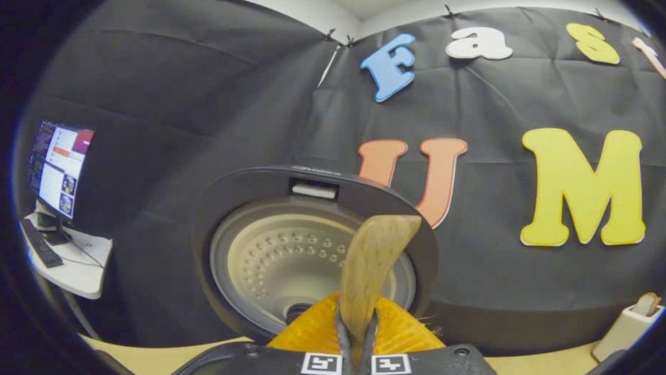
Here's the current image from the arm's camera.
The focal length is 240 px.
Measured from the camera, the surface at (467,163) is 529 millimeters away.
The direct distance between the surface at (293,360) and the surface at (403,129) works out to 725 millimeters.
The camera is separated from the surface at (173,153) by 804 millimeters.
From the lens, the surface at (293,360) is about 62 millimeters away.
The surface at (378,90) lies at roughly 824 millimeters from the camera.
